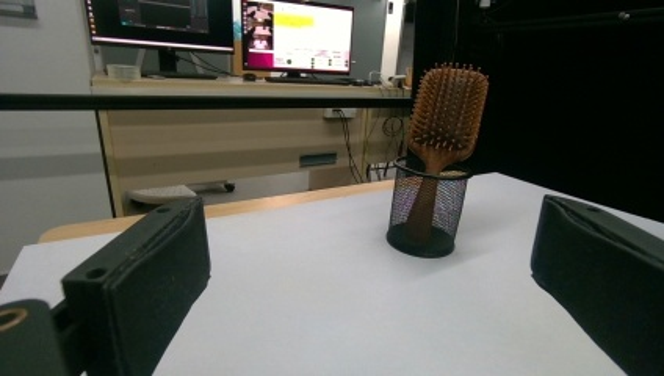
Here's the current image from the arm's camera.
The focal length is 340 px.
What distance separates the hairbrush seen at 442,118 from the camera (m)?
Close to 0.41 m.
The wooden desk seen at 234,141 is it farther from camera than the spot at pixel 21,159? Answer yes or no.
yes
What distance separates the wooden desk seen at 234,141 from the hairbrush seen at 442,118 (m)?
Around 1.21 m.
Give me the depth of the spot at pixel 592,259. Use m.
Around 0.07 m.
